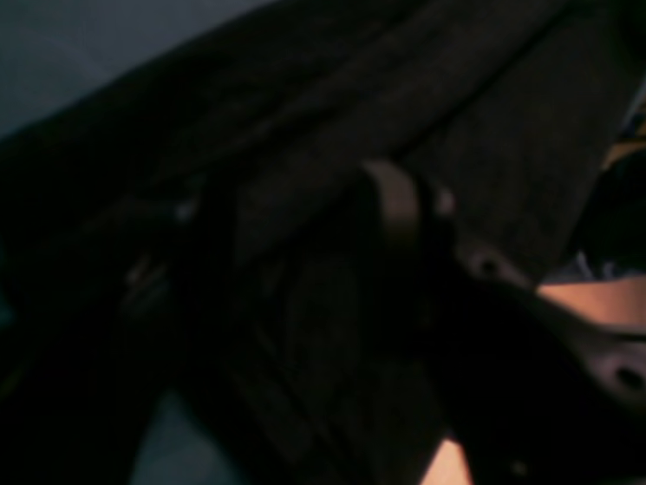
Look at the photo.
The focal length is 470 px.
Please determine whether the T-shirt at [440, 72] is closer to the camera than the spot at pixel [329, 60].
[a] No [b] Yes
a
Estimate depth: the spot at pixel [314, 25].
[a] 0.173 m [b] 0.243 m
b
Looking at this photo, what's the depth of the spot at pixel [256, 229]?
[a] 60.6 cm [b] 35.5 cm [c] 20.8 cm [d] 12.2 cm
c
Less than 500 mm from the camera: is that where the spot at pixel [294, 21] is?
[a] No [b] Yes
b
